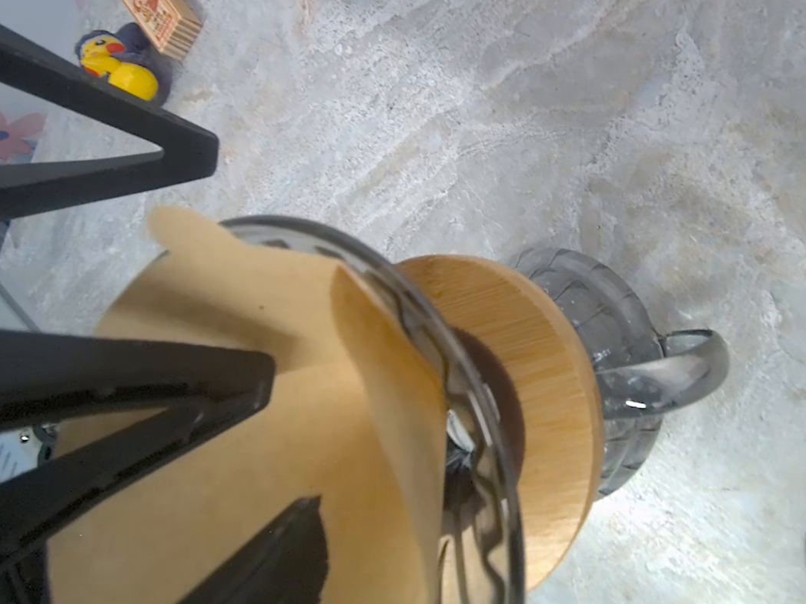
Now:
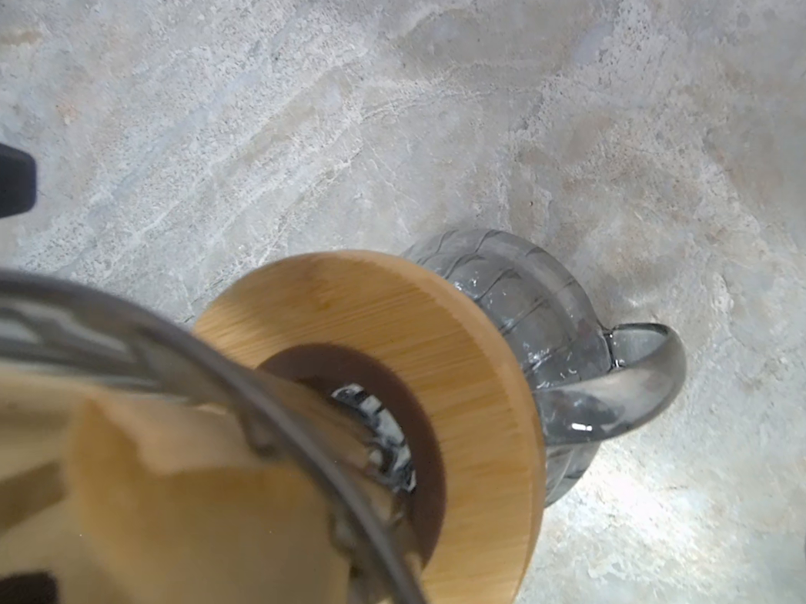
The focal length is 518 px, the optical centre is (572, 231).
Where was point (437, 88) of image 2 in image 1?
[521, 130]
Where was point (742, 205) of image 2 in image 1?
[788, 229]
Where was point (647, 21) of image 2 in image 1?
[701, 69]
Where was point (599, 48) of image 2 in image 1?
[659, 93]
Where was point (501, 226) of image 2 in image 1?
[572, 246]
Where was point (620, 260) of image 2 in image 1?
[676, 277]
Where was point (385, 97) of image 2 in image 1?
[477, 138]
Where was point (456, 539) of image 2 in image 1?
[531, 482]
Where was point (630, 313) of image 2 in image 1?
[685, 325]
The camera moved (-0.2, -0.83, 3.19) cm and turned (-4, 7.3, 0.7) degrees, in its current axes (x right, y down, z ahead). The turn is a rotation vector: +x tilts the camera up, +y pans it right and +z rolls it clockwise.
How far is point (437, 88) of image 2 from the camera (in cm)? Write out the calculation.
In image 1: (521, 130)
Lens distortion: small, but non-square pixels can throw off triangulation
Depth by eye ≈ 22.8 cm
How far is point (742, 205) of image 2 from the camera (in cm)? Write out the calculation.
In image 1: (788, 229)
Lens distortion: small
With the camera's turn undone = (788, 229) rotated by (4, -7.3, -0.7) degrees = (714, 191)
Shift in x = 714 − 742 = -28 px
Pixels from centre = 714 − 572 = 142 px
Depth = (focal length × move right − pixels from centre × move ahead) / shift = (518 × (-0.2) − 142 × 3.19) / (-28) = (-103.6 − 452.98) / (-28) = -556.58 / (-28) = 19.9 cm
